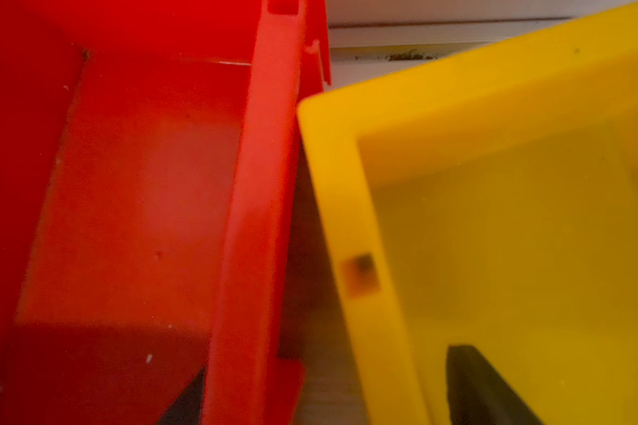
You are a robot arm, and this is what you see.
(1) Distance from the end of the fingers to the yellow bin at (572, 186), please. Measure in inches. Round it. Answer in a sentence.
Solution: It's 5 in.
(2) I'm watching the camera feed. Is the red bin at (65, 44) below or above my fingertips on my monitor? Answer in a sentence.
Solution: In the picture, the red bin at (65, 44) is above the fingertips.
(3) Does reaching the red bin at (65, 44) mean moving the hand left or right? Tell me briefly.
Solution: Hmm, left.
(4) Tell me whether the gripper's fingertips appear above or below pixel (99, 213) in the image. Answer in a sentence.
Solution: The gripper's fingertips appear below pixel (99, 213) in the image.
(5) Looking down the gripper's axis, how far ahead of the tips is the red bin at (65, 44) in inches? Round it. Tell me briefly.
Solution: About 4 in, forward only.
